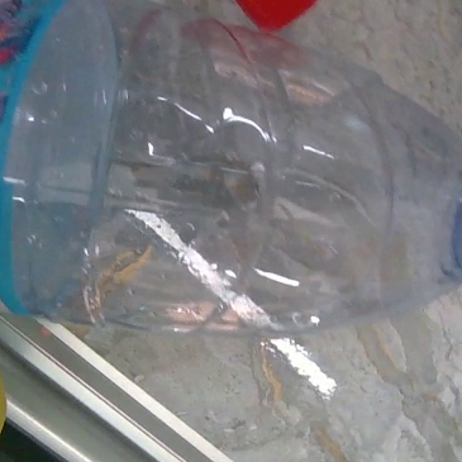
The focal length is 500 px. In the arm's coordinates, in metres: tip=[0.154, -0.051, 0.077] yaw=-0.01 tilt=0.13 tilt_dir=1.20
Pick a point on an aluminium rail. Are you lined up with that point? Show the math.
Aluminium rail: pixel (85, 404)
Spot straight below the gripper: (239, 245)
Offset right in the picture ≈ -0.056 m
Offset up in the picture ≈ -0.063 m
Picture right, in the arm's axes = (cos(yaw), sin(yaw)) = (cos(-0.01), sin(-0.01)) = (1.000, -0.010)
Picture up, in the arm's axes = (-sin(yaw), cos(yaw)) = (0.010, 1.000)
Move = offset right × picture right + offset up × picture up = -0.056 × (1.000, -0.010) + (-0.063) × (0.010, 1.000) = (-0.057, -0.062) m
Target = tip + move = (0.154, -0.051) + (-0.057, -0.062) = (0.097, -0.113) m
Distance to move = √((-0.057)² + (-0.062)²) = 0.084 m
Lined up (within 0.02 m)? 0.084 ≥ 0.02, so no
